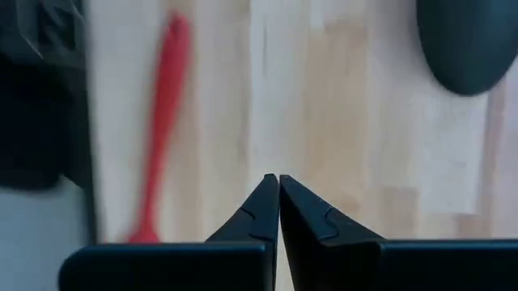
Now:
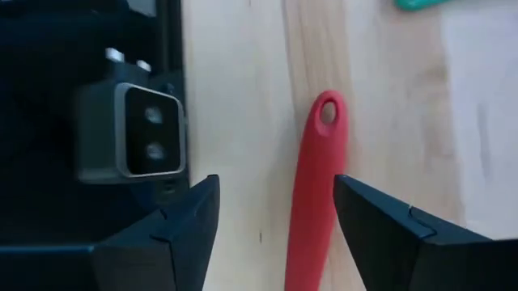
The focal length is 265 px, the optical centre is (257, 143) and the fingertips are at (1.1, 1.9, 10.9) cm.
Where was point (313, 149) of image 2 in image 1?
[170, 50]
